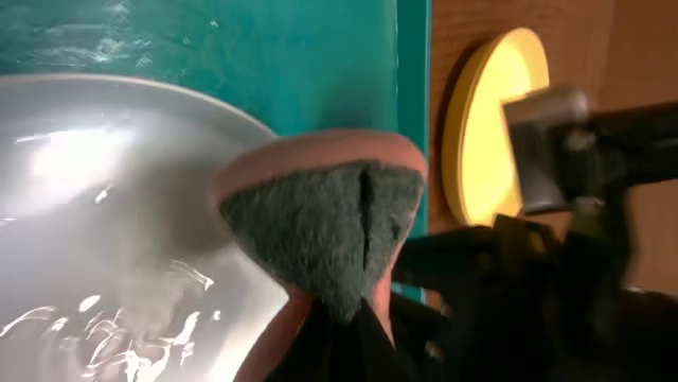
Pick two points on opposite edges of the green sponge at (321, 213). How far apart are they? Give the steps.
True size ≈ 3.7 cm
Endpoints: (277, 277), (359, 161)
Size in pixels = √((359 − 277)² + (277 − 161)²) = 142 px
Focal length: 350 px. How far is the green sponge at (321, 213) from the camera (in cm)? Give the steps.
Depth = focal length × true size ÷ size in pixels = 350 × 3.7 ÷ 142 = 9.1 cm
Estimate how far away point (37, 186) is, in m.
0.100
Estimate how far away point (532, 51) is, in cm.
32.9
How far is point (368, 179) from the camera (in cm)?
8.9
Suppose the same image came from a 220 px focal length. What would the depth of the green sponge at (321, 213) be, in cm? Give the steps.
Depth = focal length × true size ÷ size in pixels = 220 × 3.7 ÷ 142 = 5.7 cm
